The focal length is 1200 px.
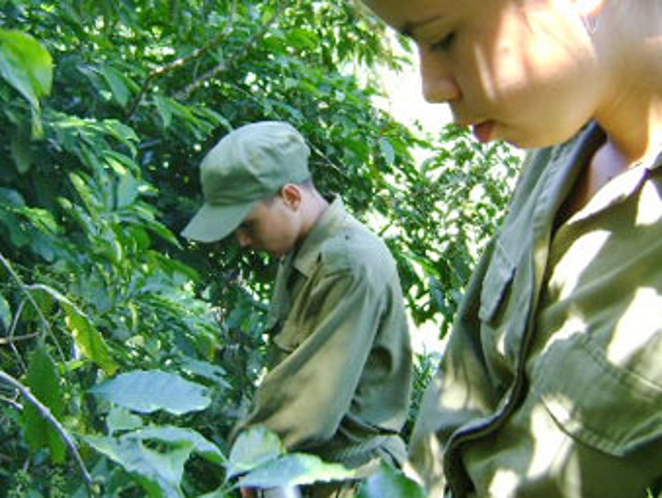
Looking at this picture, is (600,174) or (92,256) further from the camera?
(92,256)

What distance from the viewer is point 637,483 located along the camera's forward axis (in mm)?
1295

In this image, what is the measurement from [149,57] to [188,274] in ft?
5.08

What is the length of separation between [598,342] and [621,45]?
0.34 meters

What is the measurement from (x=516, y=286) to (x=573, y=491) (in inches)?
12.5

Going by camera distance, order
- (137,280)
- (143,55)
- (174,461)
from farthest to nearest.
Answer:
(143,55)
(137,280)
(174,461)

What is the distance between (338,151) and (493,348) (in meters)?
3.74

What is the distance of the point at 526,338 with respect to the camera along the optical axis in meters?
1.50

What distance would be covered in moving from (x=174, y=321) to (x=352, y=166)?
182 centimetres

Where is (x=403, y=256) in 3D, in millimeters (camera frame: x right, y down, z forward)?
(312, 33, 5205)

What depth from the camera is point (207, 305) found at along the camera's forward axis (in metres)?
4.58

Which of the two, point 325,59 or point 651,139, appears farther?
point 325,59

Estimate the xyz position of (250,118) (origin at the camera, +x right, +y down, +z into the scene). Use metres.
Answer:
(-0.33, -0.55, 5.00)

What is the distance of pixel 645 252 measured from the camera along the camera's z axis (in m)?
1.33

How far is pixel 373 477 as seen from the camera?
46.1 inches

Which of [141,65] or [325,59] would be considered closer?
[141,65]

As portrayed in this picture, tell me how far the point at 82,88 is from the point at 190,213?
1.00 m

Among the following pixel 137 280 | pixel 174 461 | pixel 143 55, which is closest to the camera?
pixel 174 461

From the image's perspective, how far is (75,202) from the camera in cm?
351

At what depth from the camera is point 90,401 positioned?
291 cm

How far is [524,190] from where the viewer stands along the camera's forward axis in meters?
1.77

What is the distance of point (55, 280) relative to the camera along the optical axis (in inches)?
116

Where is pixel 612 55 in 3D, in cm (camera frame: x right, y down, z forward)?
(32, -22, 137)
